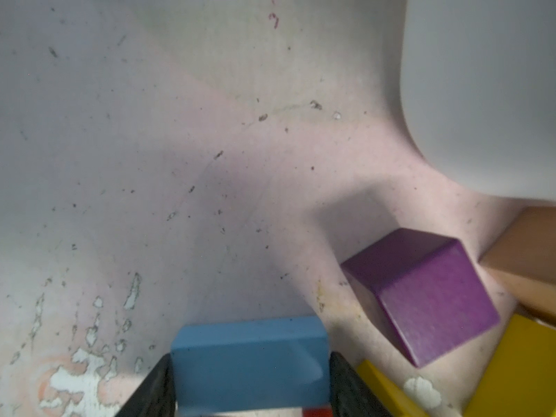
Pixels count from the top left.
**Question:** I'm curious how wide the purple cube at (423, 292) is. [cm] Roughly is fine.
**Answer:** 3

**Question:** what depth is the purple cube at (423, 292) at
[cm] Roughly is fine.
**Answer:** 7

